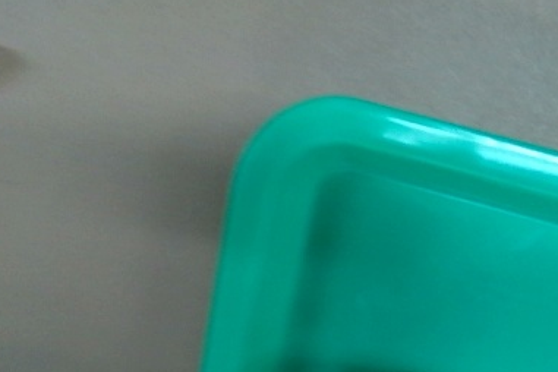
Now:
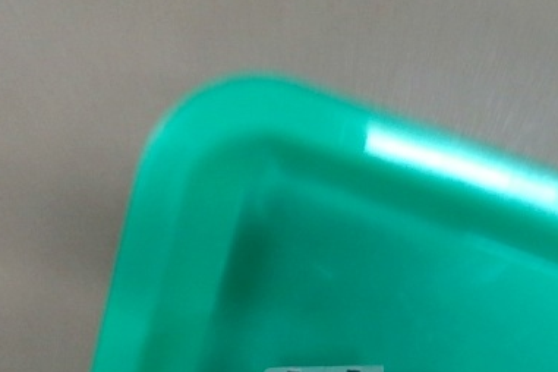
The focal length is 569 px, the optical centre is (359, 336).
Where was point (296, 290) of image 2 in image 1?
[364, 267]
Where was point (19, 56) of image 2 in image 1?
[121, 90]
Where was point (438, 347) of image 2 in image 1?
[486, 307]
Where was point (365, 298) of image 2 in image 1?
[422, 269]
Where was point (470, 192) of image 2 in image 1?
[508, 177]
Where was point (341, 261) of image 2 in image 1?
[401, 240]
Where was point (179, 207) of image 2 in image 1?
[267, 210]
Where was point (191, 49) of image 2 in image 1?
[262, 71]
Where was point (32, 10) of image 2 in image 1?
[129, 51]
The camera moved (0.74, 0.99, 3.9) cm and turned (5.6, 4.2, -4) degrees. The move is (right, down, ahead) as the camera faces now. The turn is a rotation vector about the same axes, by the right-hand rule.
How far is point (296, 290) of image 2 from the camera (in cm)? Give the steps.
Match in image 1: (364, 267)
Lens distortion: small
Corrected for the turn = (364, 267) rotated by (-5.6, -4.2, 4) degrees = (325, 322)
Parallax in y = 322 - 290 = 32 px
Pixels from centre = 322 - 336 = -14 px
Depth = (focal length · move down - pixels from centre · move ahead) / parallax = (569 · 0.99 - (-14) · 3.9) / 32 = (563.31 - (-54.6)) / 32 = 617.91 / 32 = 19.3 cm
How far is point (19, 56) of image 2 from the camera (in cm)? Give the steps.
Match in image 1: (121, 90)
Lens distortion: small
Corrected for the turn = (121, 90) rotated by (-5.6, -4.2, 4) degrees = (97, 130)
Parallax in x = 97 - 19 = 78 px
Pixels from centre = 97 - 359 = -262 px
Depth = (focal length · move right - pixels from centre · move ahead) / parallax = (569 · 0.74 - (-262) · 3.9) / 78 = (421.06 - (-1021.8)) / 78 = 1442.86 / 78 = 18.5 cm
